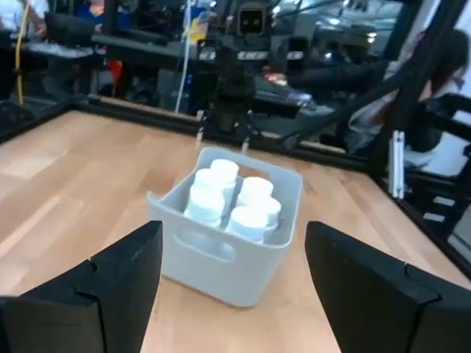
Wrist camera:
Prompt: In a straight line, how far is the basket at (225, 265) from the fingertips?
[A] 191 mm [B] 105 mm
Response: A

